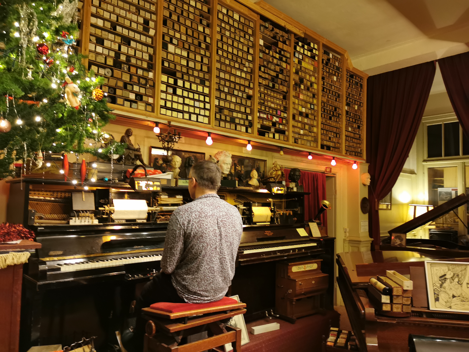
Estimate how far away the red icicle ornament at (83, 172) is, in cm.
266.8
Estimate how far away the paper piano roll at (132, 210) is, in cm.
325.6
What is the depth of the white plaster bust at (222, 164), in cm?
435.9
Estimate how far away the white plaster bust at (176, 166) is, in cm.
406.6
